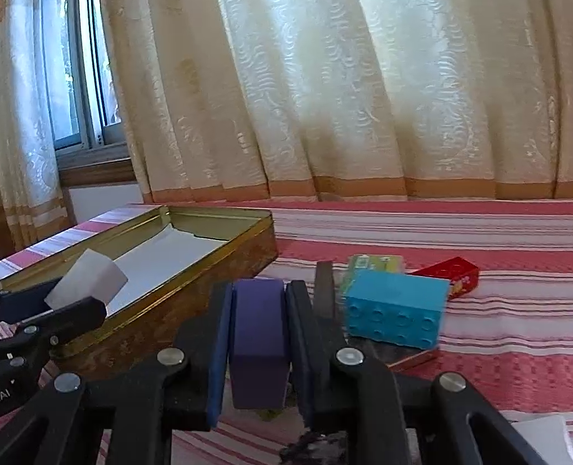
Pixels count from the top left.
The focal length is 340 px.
Estimate the real-world distance between the turquoise brick near 397,309 and the purple block near 259,343. Measure in cm. Tell me briefly.
Roughly 13.2 cm in a straight line.
Depth-wise, which is further back, the point at 502,410 or the purple block near 259,343? Answer in a sentence.
That would be the point at 502,410.
how far away is the turquoise brick near 397,309 from the camera in this shot
Measure in cm. Tell me briefly.
Close to 19.8 cm.
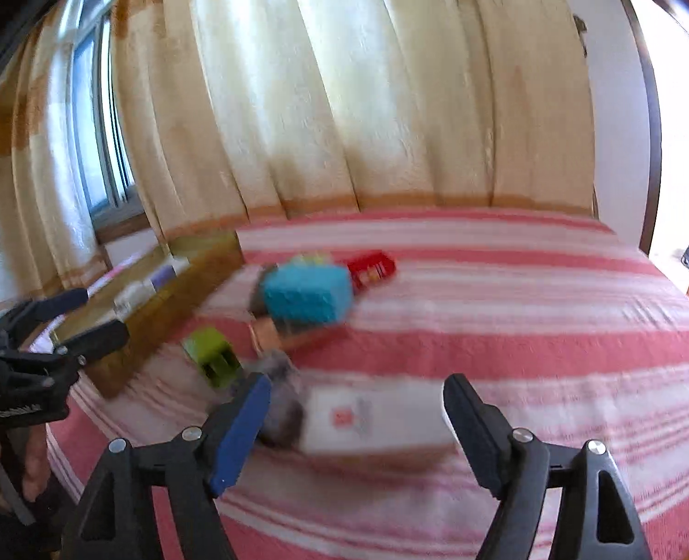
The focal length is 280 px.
Estimate the real-world distance between the point at 131,361 and the white box near 376,420. Measure in cm. Tell me briefly.
Roughly 24.4 cm in a straight line.
Depth-wise, which is further back, the white box near 376,420 or the point at 334,236? Answer in a sentence.
That would be the point at 334,236.
how far away is the point at 268,289 from the camera in this shot
Measure in cm. Tell me briefly.
Close to 22.2 cm.
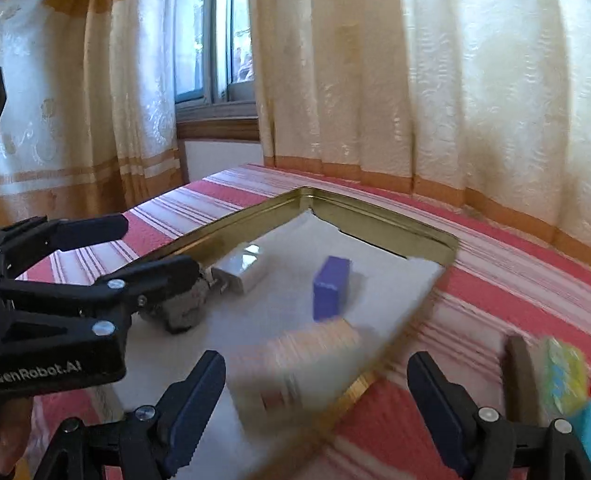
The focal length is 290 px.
Estimate the real-world distance between the white charger near 242,269 and the white box near 298,372. Measure in cm. Tell me briefly.
Roughly 13.0 cm in a straight line.
Depth-wise, which is further back, the white box near 298,372 or the purple block near 333,286? Answer in a sentence.
That would be the purple block.
how far away is the point at 224,272 from the camera in this shot
Measure in cm. Tell me briefly.
Close to 24.4 cm.
